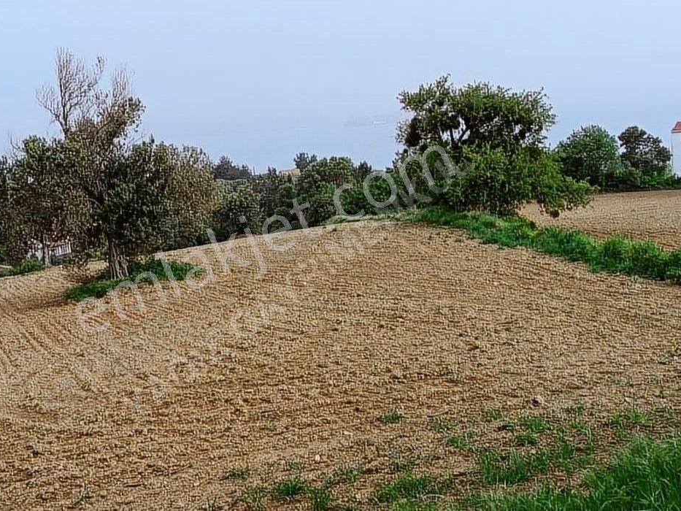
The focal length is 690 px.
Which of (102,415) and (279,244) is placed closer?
(102,415)

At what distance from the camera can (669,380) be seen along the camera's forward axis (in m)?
4.68

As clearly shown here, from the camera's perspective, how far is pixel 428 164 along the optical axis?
1744cm

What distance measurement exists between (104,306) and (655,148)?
39214 millimetres

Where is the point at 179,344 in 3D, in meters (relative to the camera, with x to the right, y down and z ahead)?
(-1.73, 0.95, 7.29)

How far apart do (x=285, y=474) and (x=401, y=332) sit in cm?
343

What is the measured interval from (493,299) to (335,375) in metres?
3.09

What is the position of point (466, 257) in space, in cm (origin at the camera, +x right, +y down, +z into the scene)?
(196, 3, 1125)

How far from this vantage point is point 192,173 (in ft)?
36.0

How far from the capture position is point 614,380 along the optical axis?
480cm

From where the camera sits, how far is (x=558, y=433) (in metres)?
3.81

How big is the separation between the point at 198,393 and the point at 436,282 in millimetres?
4705

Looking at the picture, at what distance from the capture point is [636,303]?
7.46 meters

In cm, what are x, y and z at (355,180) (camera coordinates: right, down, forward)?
(53, -277, 2584)

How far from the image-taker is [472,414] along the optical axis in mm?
4368

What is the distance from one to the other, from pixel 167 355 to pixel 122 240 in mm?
4612

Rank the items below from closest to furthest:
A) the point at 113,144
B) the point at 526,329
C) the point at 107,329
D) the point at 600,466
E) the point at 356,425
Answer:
the point at 600,466 → the point at 356,425 → the point at 526,329 → the point at 107,329 → the point at 113,144

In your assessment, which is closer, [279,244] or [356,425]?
[356,425]

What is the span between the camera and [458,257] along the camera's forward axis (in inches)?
444

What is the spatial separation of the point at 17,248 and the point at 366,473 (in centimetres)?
839

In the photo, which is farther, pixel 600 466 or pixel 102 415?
pixel 102 415

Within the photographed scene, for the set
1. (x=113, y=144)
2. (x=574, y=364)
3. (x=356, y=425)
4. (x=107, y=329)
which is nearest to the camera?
(x=356, y=425)

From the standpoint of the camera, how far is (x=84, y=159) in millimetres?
10186
